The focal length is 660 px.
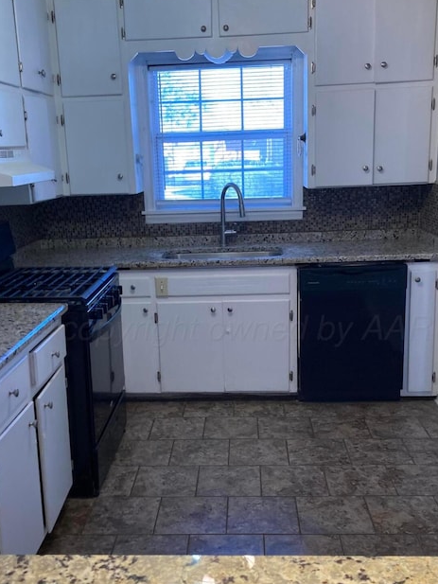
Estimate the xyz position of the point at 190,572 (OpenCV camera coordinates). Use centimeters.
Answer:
(-4, 39, 91)

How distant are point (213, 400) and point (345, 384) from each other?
32.6 inches

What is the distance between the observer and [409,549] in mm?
2577

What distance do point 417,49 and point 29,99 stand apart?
7.33ft

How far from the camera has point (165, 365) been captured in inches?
162

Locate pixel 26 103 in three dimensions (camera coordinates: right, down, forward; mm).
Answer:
(-1029, -1006, 3584)

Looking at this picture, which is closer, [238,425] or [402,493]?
[402,493]

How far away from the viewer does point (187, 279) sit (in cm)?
398

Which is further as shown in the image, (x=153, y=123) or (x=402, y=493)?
(x=153, y=123)

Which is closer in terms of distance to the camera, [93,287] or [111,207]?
[93,287]

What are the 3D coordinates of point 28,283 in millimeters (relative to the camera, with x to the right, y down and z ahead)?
(-944, -42, 3270)

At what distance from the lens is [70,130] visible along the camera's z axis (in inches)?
164

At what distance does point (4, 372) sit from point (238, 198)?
254 cm

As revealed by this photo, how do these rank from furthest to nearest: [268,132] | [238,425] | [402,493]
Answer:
1. [268,132]
2. [238,425]
3. [402,493]

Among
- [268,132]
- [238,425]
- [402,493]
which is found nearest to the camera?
[402,493]

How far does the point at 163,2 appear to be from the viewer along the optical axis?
13.1ft

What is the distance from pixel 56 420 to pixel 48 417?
11cm

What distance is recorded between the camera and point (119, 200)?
4528mm

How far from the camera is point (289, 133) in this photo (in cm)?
448

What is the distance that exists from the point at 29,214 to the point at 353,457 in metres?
2.62

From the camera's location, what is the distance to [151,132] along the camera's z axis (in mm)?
4520

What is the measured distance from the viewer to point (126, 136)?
164 inches

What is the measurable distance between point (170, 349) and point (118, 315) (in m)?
0.57
